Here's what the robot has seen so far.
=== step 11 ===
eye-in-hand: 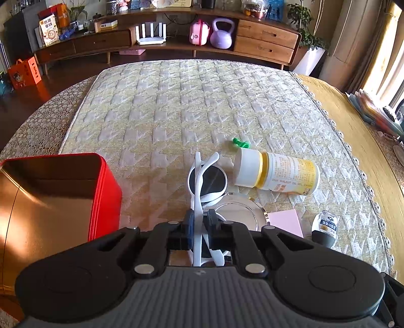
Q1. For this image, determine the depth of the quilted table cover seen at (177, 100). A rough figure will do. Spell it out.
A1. Thirty-two centimetres.

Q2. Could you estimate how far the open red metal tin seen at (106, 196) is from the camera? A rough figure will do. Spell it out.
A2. Sixteen centimetres.

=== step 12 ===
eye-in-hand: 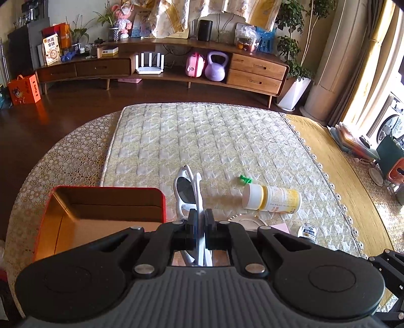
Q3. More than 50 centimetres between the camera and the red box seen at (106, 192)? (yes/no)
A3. No.

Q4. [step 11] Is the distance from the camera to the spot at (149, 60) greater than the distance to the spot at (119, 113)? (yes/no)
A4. Yes.

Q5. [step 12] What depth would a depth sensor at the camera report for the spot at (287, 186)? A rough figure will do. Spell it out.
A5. Thirty-eight centimetres.

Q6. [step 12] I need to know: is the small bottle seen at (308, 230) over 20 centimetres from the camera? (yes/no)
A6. Yes.

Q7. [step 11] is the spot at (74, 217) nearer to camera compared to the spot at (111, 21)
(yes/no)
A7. Yes.

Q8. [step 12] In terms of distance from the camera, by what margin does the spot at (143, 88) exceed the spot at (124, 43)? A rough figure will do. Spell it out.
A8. Thirty-five centimetres.

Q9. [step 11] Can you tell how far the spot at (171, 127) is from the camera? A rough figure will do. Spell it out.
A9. Twenty-eight centimetres.

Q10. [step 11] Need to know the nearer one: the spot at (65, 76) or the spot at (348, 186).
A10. The spot at (348, 186).

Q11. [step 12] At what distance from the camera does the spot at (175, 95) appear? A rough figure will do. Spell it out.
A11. One hundred fifty-nine centimetres.

